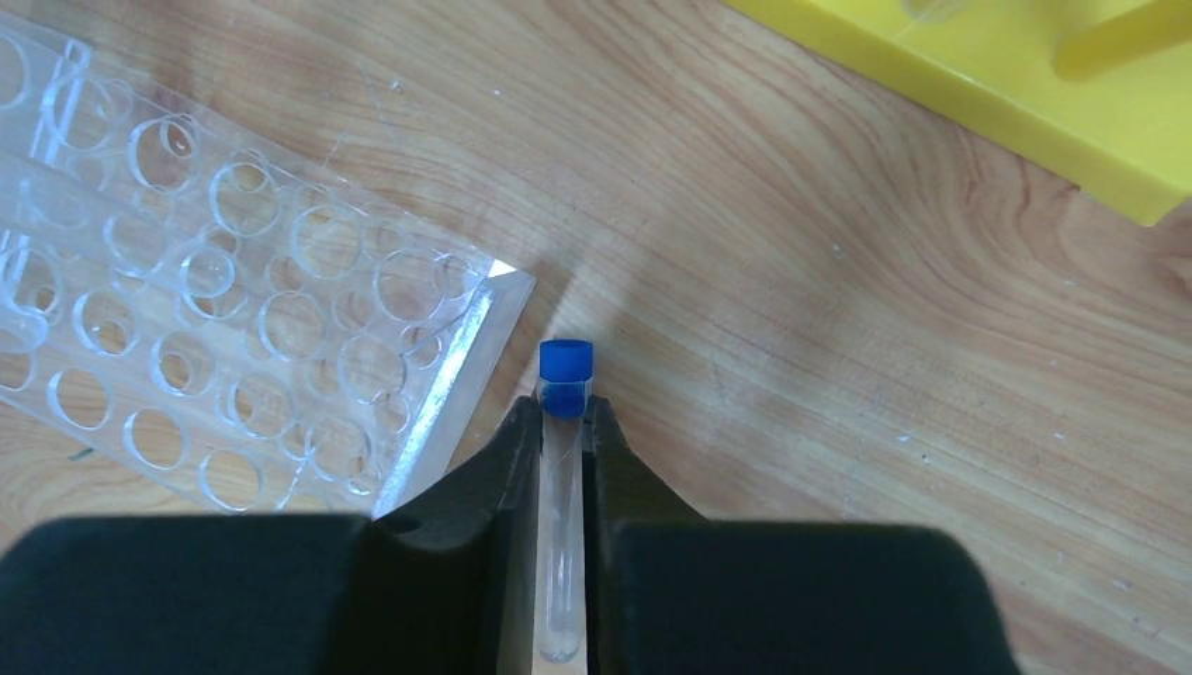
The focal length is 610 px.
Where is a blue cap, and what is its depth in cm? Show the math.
Position in the image: (564, 355)
Edge pixels: (566, 341), (566, 416)
Apparent span = 416 − 341 = 75 px
Actual span ≈ 1.8 cm
Depth = focal length × actual span / apparent span = 610 × 1.8 / 75 = 14.6 cm
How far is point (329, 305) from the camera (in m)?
0.15
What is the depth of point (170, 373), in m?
0.16
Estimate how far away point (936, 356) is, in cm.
14.2
